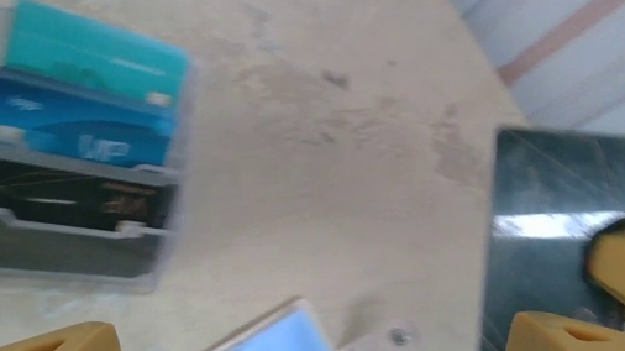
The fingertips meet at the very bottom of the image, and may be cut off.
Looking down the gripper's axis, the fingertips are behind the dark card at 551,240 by 2.5 inches.
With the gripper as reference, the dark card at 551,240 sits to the right.
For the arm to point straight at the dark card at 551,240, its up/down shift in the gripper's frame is 0.9 inches down.
